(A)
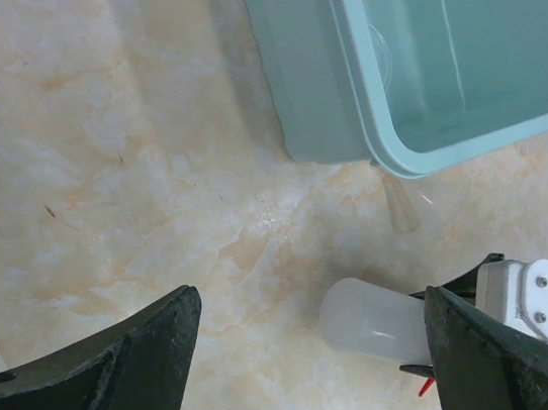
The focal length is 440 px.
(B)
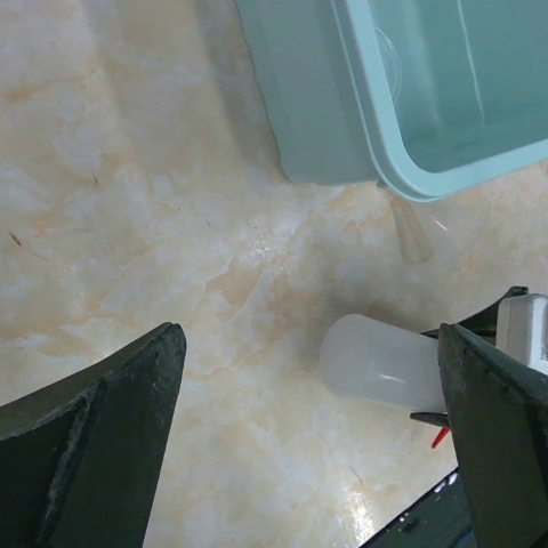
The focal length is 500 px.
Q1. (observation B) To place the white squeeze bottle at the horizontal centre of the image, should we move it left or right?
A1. left

